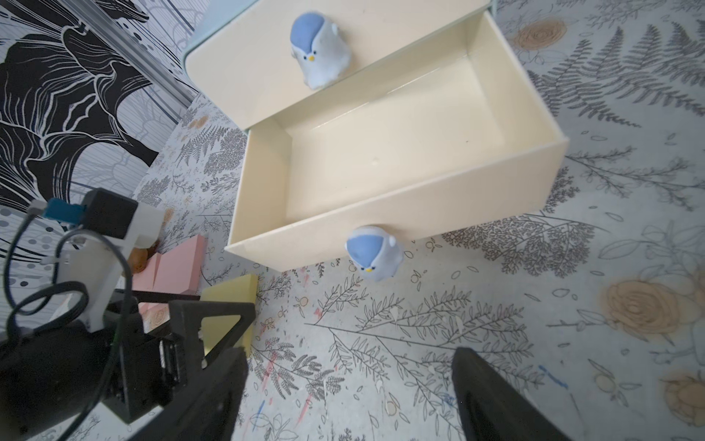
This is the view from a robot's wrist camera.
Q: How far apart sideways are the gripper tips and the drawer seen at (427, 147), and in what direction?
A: Maybe 52 mm right.
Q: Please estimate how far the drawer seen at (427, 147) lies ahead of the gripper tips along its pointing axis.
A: About 111 mm.
